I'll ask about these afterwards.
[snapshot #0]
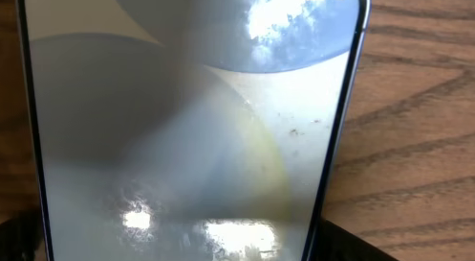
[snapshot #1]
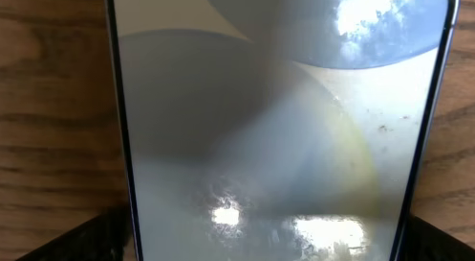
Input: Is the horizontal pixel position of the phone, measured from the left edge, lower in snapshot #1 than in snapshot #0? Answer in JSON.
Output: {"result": "no"}
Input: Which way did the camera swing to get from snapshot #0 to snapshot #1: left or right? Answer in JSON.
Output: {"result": "left"}
